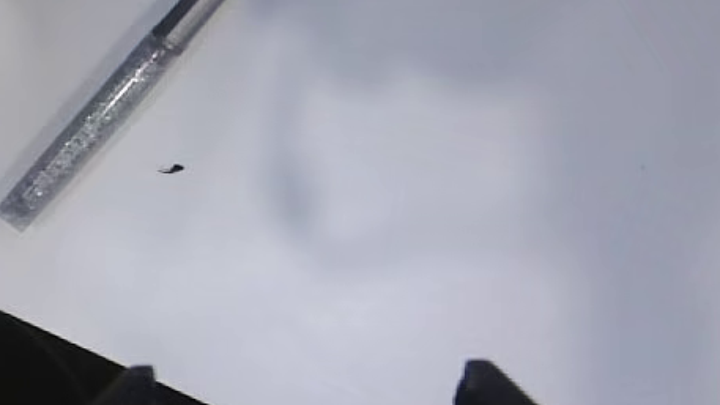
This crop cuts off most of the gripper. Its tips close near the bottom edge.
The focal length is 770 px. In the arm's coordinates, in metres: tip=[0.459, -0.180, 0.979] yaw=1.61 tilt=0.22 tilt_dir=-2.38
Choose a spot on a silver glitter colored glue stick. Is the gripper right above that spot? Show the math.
Silver glitter colored glue stick: pixel (134, 79)
Spot straight below the gripper: (365, 165)
Offset right in the picture ~ -0.088 m
Offset up in the picture ~ 0.033 m
Picture right, in the arm's axes = (cos(yaw), sin(yaw)) = (cos(1.61), sin(1.61)) = (-0.039, 0.999)
Picture up, in the arm's axes = (-sin(yaw), cos(yaw)) = (-0.999, -0.039)
Move = offset right * picture right + offset up * picture up = -0.088 * (-0.039, 0.999) + 0.033 * (-0.999, -0.039) = (-0.030, -0.089) m
Goal = tip + move = (0.459, -0.180) + (-0.030, -0.089) = (0.429, -0.269) m
Distance to move = sqrt((-0.030)**2 + (-0.089)**2) = 0.094 m
Lined up (within 0.02 m)? 0.094 >= 0.02, so no
